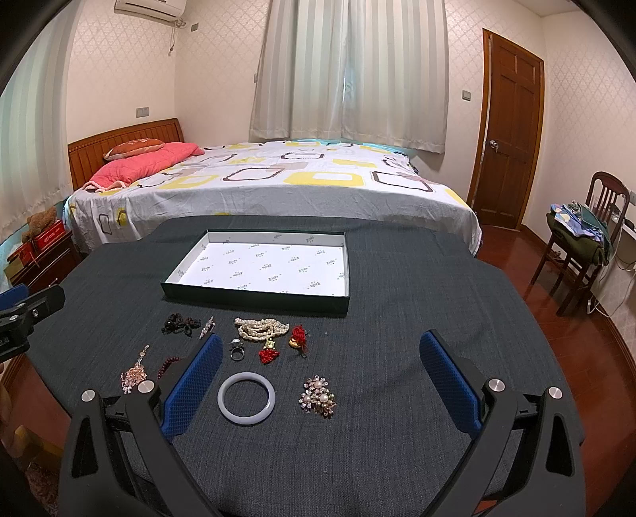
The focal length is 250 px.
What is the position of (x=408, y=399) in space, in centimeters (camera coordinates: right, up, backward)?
(10.4, -15.9, -24.8)

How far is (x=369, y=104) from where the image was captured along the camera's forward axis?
62.95 inches

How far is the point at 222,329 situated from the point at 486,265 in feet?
1.904

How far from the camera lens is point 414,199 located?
2.196 ft

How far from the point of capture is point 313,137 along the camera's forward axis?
1816 millimetres

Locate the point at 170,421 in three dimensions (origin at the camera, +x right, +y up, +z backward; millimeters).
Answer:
(-48, -49, -55)

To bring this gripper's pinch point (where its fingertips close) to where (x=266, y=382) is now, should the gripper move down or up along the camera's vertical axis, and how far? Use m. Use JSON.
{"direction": "down", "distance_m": 0.099}

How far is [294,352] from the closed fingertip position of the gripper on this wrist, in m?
0.199

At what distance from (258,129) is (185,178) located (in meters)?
1.212

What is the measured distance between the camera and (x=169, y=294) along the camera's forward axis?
37.5cm

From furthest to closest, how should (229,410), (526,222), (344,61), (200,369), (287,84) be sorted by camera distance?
(526,222) → (287,84) → (344,61) → (229,410) → (200,369)

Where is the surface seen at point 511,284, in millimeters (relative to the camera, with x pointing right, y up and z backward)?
(437, -42, -432)

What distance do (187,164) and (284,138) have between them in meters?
0.924

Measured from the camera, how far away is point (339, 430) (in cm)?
21.8

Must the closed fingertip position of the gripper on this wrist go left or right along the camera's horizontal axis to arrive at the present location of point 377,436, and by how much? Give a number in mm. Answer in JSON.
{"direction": "right", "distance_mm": 60}

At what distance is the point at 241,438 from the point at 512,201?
110.79 inches

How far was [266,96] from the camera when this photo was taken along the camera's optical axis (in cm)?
164.5

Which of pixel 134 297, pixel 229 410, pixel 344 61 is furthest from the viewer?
pixel 344 61

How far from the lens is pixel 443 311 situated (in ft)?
1.231

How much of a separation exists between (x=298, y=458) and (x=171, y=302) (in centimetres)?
33.0

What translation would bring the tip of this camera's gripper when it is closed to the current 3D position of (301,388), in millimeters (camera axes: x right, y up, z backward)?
(-25, -108, -135)

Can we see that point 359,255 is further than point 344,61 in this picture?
No

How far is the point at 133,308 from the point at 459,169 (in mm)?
2424

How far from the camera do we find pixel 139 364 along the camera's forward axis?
10.18 inches

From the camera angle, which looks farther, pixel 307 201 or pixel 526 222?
pixel 526 222

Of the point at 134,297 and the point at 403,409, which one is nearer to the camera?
the point at 403,409

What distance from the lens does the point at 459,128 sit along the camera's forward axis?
1.641m
